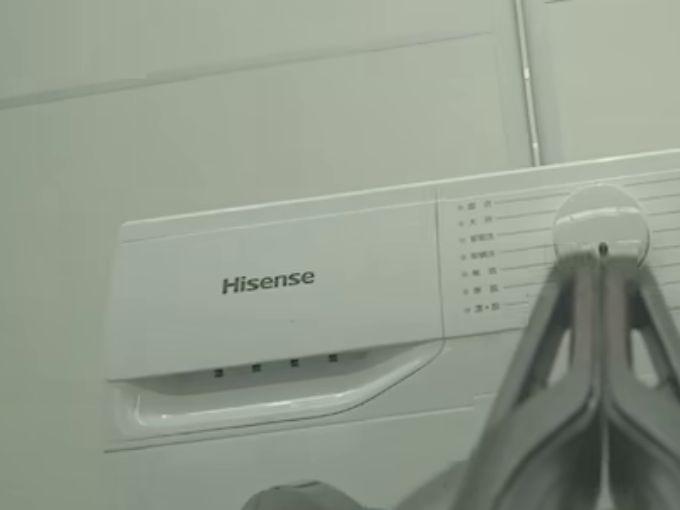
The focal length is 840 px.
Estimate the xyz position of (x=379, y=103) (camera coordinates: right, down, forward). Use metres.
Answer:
(0.045, -0.171, 0.957)

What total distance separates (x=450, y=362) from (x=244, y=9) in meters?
0.698

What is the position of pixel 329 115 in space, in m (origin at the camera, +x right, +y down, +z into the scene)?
(-0.009, -0.158, 0.976)

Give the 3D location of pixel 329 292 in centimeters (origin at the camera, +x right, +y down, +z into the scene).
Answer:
(-0.3, 1.9, 44.5)

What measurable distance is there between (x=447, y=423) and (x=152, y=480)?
0.492 ft

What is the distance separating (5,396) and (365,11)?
0.591m

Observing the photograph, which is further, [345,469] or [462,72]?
[462,72]

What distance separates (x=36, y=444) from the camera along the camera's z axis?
1.066 meters

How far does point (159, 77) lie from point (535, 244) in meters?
0.721

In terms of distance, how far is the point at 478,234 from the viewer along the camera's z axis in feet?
1.411

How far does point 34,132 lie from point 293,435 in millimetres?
762

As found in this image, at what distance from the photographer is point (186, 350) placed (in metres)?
0.464

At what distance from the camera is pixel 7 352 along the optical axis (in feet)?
3.560

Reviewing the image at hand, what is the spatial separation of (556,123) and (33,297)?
626 mm

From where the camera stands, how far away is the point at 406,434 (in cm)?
42.9

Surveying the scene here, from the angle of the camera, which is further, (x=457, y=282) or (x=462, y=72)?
(x=462, y=72)

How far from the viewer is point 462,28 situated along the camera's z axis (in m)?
0.922

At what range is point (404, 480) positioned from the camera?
429 millimetres

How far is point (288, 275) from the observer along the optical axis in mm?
452

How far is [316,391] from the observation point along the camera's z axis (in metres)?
0.446
